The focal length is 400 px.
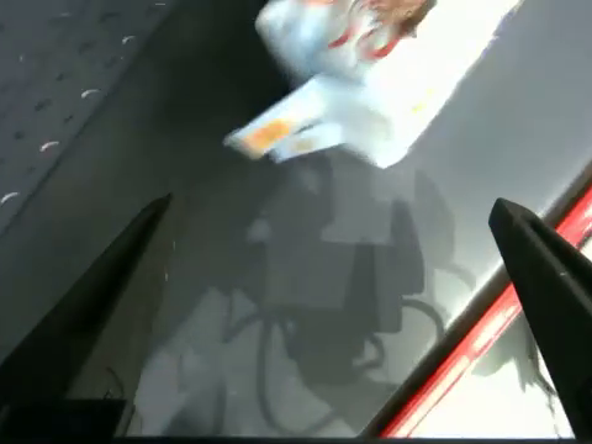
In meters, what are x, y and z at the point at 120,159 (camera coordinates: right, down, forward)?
(-0.136, -0.048, 0.316)

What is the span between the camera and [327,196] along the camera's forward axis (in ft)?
0.862

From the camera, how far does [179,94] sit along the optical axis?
0.302 metres

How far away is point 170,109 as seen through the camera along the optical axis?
0.304 meters

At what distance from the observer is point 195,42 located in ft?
0.981

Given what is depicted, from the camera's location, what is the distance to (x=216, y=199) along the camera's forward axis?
288 millimetres

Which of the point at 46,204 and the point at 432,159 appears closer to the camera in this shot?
the point at 432,159

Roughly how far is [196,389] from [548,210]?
0.243 m

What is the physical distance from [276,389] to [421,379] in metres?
0.089

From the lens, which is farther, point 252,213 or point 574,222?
point 252,213

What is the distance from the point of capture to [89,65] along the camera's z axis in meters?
0.281

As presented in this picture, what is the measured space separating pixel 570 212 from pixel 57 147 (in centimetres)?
33.8

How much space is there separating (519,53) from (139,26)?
0.813 ft

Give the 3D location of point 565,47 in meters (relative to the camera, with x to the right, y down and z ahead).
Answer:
(0.151, -0.098, 0.226)

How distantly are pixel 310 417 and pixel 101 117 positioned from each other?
10.21 inches

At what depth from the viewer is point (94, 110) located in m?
0.304

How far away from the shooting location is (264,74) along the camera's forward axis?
11.33 inches

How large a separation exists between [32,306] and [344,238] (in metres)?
0.252

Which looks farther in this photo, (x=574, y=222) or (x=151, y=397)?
(x=151, y=397)

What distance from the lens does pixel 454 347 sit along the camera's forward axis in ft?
0.745

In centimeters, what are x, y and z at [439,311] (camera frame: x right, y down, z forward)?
(8.2, 5.2, 23.1)
